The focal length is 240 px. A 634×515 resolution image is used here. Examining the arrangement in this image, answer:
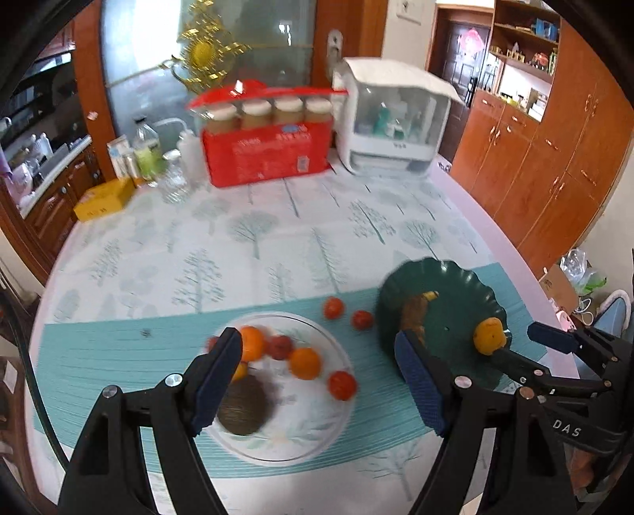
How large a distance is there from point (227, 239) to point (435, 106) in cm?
55.9

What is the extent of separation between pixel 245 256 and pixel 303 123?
0.978ft

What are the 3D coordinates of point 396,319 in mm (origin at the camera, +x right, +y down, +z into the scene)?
(111, 70, 319)

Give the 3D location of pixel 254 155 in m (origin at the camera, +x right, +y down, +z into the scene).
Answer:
(-0.130, -0.238, 0.466)

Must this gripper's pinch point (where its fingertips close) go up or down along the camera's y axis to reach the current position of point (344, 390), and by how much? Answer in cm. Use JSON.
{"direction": "down", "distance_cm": 10.3}

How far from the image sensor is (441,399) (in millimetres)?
66

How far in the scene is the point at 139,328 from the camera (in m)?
0.291

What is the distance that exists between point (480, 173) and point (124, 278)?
235.3 cm

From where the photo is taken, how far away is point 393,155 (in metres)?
0.519

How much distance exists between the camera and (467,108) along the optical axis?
1898 mm

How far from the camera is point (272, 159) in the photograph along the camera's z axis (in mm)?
490

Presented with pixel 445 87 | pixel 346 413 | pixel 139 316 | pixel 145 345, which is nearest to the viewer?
pixel 346 413

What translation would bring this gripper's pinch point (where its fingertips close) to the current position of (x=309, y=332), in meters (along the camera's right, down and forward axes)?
(-0.008, 0.051, 0.186)

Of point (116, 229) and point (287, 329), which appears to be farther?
point (116, 229)

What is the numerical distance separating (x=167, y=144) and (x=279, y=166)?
332 mm

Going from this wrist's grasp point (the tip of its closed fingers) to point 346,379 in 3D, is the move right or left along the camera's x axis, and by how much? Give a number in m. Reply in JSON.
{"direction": "right", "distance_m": 0.035}

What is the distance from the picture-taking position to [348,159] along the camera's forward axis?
545mm

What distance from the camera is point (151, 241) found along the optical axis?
0.402 metres

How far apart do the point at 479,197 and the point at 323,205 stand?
194.4cm

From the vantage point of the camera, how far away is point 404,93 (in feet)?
1.390

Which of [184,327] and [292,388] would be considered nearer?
[292,388]

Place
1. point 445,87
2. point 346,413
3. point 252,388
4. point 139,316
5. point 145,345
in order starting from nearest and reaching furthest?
point 252,388 < point 346,413 < point 145,345 < point 139,316 < point 445,87

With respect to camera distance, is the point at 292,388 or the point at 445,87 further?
the point at 445,87

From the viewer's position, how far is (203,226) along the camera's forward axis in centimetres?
43.4

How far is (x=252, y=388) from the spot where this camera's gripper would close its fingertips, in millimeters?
146

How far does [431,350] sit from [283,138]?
0.472 metres

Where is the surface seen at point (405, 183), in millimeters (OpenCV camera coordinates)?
(233, -221, 578)
